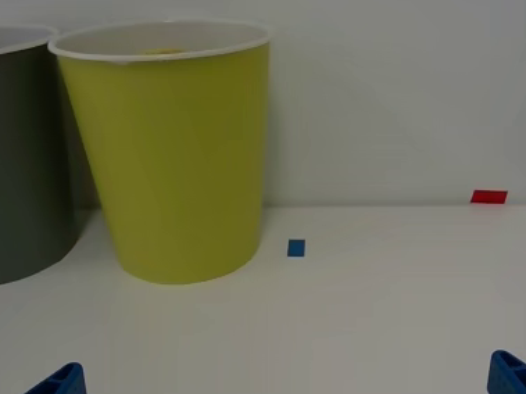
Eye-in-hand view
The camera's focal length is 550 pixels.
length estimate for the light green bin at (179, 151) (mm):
283
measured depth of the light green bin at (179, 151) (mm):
474
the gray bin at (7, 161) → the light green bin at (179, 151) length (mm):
167
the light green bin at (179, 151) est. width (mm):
175
